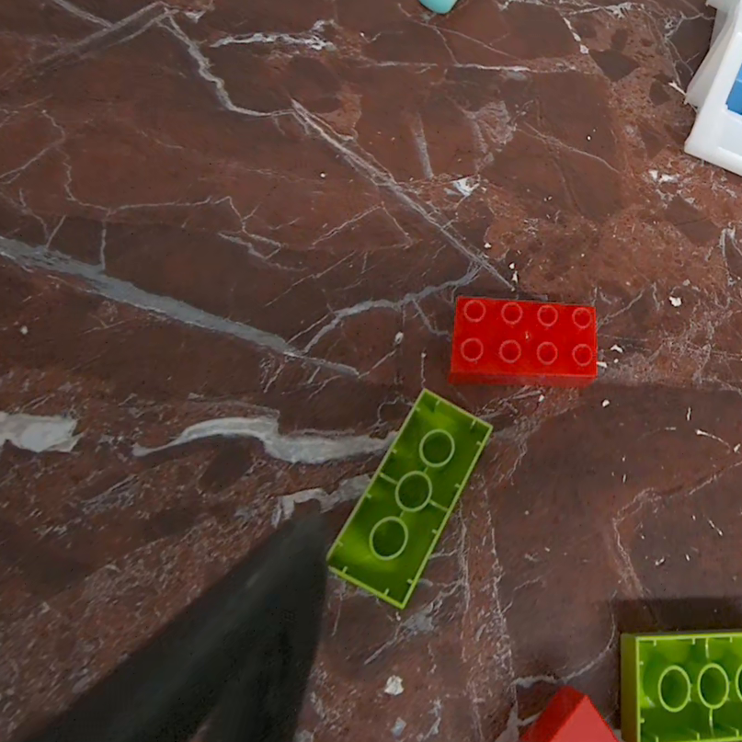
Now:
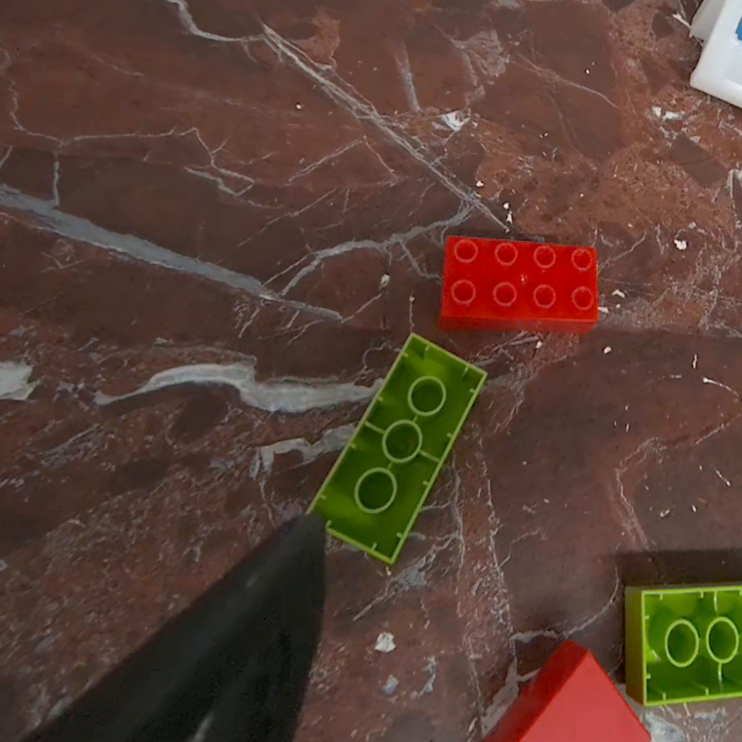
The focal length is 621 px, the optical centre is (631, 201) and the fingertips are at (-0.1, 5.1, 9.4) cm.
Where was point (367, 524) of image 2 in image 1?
[380, 570]
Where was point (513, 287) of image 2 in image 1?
[518, 344]
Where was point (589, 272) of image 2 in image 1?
[589, 330]
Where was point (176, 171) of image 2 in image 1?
[210, 237]
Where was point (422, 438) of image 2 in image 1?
[432, 488]
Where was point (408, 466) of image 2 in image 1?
[418, 515]
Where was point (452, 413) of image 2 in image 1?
[460, 464]
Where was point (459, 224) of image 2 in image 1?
[468, 284]
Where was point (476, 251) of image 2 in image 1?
[484, 310]
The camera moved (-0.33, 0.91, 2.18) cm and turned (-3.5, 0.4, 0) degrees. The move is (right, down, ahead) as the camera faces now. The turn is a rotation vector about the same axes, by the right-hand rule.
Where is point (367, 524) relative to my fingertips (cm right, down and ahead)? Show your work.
Match in image 1: (380, 570)
Lens distortion: small
Corrected for the turn = (380, 570) rotated by (3.5, -0.4, 0) degrees = (383, 521)
Disparity in x = 383 - 367 = 16 px
Pixels from centre = 383 - 631 = -248 px
Depth = (focal length × move right - pixels from centre × move ahead) / disparity = (621 × (-0.33) - (-248) × 2.18) / 16 = (-204.93 - (-540.64)) / 16 = 335.71 / 16 = 21.0 cm
Right of the camera ≈ -8.9 cm
Down from the camera ≈ 10.2 cm
Offset = (right, down, depth) - fingertips = (-8.9, 10.2, 21.0) - (-0.1, 5.1, 9.4) = (-8.8, 5.1, 11.6) cm
Would closing now pinch that exact spot? no
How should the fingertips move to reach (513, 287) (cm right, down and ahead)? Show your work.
Match in image 1: (518, 344)
Lens distortion: small, but non-square pixels can throw off triangulation
Depth ≈ 24.7 cm
Right of the camera ≈ -4.7 cm
Down from the camera ≈ 3.2 cm
Offset = (right, down, depth) - fingertips = (-4.7, 3.2, 24.7) - (-0.1, 5.1, 9.4) = (-4.6, -1.9, 15.3) cm
Would closing now pinch that exact spot? no
